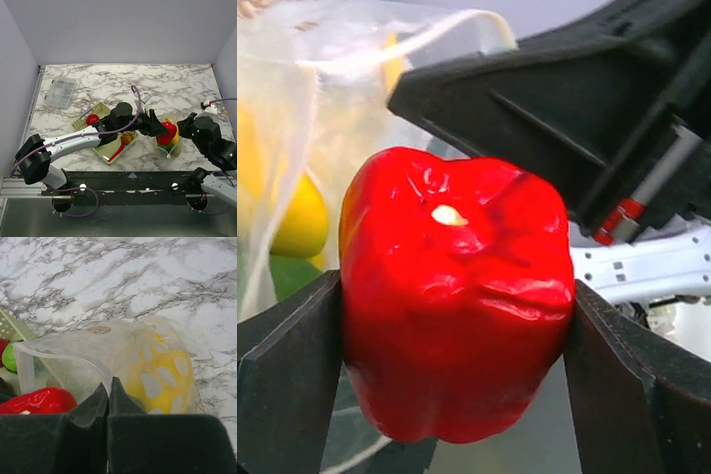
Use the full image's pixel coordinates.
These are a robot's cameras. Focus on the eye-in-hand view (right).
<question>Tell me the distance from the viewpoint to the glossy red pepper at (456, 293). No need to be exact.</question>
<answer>The range from the camera to the glossy red pepper at (456, 293) is 11 centimeters.</answer>
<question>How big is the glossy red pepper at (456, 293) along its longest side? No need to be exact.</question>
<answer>The longest visible dimension of the glossy red pepper at (456, 293) is 8 centimeters.</answer>
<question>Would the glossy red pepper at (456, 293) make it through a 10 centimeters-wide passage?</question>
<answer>yes</answer>
